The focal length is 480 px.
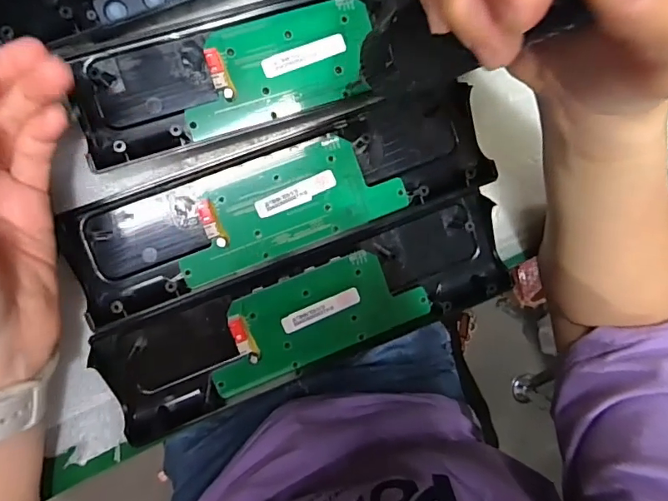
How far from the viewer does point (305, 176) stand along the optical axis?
0.283 metres

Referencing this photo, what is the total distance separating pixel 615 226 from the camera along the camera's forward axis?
9.11 inches

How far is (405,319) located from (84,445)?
8.16 inches

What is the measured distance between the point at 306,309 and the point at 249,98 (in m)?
0.127

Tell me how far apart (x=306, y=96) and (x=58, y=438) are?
250mm

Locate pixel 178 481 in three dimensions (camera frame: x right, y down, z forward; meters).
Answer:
(-0.157, 0.233, 0.489)

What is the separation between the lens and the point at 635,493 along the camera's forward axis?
0.230 metres

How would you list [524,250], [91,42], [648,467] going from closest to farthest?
[648,467] → [91,42] → [524,250]

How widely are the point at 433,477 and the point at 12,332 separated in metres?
0.243

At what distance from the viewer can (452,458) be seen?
322 mm

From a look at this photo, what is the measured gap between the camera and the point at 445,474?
301 mm

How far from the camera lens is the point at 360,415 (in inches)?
16.91

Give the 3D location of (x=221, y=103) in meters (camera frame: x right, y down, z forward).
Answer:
(-0.063, -0.083, 0.274)

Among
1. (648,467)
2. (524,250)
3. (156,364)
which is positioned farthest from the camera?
(524,250)

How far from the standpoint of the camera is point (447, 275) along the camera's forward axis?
31.3 cm

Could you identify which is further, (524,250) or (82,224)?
(524,250)

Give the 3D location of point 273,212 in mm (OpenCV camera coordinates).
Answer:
(-35, -22, 281)

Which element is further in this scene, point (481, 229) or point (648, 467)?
point (481, 229)

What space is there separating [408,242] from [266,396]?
0.234m

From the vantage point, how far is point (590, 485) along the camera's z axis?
0.255 meters

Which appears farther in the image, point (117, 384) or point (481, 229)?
point (481, 229)

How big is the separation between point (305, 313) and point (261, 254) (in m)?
0.044

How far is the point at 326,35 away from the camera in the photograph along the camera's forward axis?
27.5 centimetres
